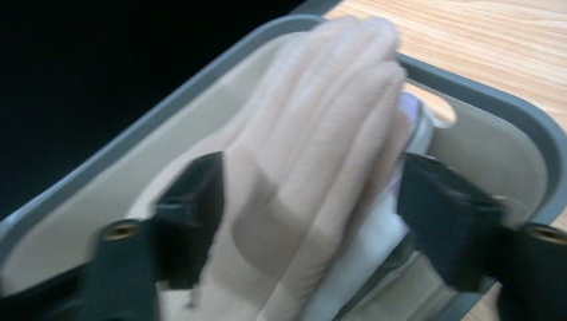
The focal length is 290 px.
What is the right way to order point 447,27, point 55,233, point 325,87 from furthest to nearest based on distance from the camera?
1. point 447,27
2. point 55,233
3. point 325,87

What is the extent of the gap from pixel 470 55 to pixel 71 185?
1.069 feet

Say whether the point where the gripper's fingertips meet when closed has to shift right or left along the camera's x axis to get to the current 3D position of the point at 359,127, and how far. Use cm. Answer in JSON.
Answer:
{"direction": "right", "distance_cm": 2.0}

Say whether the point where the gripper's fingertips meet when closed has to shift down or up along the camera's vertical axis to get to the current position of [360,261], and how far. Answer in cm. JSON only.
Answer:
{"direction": "down", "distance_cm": 3.5}

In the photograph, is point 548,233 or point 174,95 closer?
point 548,233

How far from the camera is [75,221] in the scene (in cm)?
19.8

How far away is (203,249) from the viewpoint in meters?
0.079

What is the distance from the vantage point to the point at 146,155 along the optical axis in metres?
0.207

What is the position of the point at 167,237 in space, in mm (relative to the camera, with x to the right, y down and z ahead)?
(-29, 19, 72)

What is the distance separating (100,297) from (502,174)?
16.7cm

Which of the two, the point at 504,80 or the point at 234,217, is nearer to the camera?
the point at 234,217

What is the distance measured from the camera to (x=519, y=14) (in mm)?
258

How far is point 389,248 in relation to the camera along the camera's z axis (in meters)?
0.120

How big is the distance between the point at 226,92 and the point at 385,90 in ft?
0.460

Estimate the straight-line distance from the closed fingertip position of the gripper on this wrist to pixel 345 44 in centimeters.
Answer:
6.5

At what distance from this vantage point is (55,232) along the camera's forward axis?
194mm

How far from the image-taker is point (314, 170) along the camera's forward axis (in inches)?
4.28

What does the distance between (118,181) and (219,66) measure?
0.109 m

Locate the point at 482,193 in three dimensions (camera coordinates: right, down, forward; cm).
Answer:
(4.9, 0.8, 7.2)

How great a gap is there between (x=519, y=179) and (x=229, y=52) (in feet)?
0.624

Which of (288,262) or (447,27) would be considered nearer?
(288,262)

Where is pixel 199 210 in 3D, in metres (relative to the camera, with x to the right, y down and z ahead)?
(-0.022, 0.013, 0.076)

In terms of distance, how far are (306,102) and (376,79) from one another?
0.029 meters

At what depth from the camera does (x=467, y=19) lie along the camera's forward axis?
274mm

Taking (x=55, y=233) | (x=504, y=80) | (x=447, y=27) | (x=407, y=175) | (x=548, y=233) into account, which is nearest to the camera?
(x=548, y=233)

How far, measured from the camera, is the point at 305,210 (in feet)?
0.350

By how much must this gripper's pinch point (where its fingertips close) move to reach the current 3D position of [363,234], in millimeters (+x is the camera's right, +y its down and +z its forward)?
(25, 25, 9)
